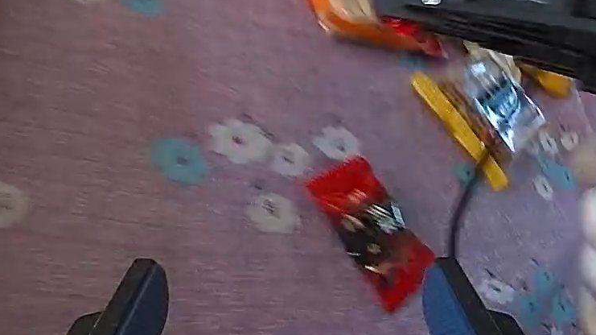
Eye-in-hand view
- the red-and-black snack packet major axis length: 6.6 cm.
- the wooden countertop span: No wooden countertop visible.
